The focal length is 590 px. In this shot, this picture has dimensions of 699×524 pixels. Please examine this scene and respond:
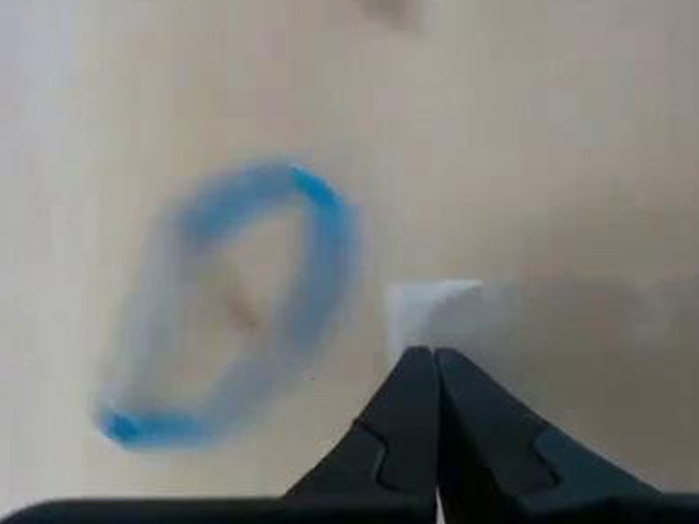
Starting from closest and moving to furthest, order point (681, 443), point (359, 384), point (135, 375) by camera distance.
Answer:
1. point (681, 443)
2. point (359, 384)
3. point (135, 375)

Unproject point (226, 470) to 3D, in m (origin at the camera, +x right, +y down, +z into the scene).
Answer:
(-0.027, 0.046, 0.131)

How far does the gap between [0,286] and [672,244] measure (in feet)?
0.52

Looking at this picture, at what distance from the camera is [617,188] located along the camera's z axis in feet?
0.34

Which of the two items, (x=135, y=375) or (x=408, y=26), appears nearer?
(x=408, y=26)

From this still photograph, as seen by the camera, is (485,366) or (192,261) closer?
(485,366)

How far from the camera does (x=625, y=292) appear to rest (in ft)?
0.33

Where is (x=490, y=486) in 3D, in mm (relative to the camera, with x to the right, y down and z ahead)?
(15, 24, 61)

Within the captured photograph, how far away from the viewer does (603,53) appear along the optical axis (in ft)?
0.34

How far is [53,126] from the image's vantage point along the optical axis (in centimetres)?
15.1

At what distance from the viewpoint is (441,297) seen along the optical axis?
0.11 metres

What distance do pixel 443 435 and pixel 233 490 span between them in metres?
0.07

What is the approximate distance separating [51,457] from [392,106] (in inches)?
4.72

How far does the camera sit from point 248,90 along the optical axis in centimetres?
13.1

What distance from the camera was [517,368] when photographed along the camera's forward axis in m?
0.11

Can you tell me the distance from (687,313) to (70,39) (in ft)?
0.50

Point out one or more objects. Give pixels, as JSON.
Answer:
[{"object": "blue band", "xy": [230, 299]}]

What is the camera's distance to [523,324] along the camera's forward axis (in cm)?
10.8
